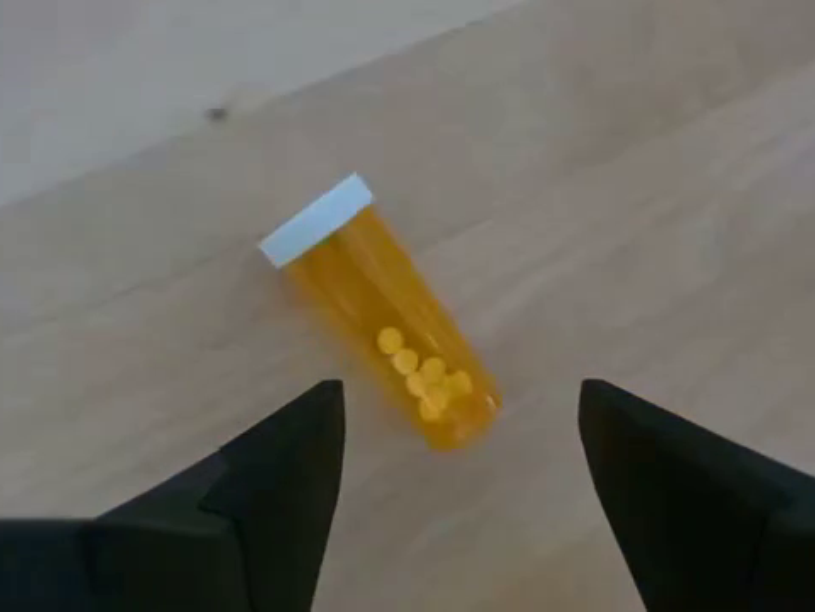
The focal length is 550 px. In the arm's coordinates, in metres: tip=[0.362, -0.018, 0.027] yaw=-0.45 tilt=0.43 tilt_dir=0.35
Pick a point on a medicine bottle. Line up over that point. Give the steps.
Medicine bottle: at (376, 323)
Where the gripper would land: (426, 386)
Error right in the picture ≈ -0.012 m
Error up in the picture ≈ 0.015 m
Picture right, in the arm's axes = (cos(yaw), sin(yaw)) = (cos(-0.45), sin(-0.45)) = (0.900, -0.435)
Picture up, in the arm's axes = (-sin(yaw), cos(yaw)) = (0.435, 0.900)
Move = error right · picture right + error up · picture up = -0.012 · (0.900, -0.435) + 0.015 · (0.435, 0.900) = (-0.004, 0.019) m
Goal = tip + move = (0.362, -0.018) + (-0.004, 0.019) = (0.358, 0.001) m
Distance to move = √((-0.004)² + 0.019²) = 0.019 m
Lined up already (within 0.02 m)? 0.019 < 0.02, so yes
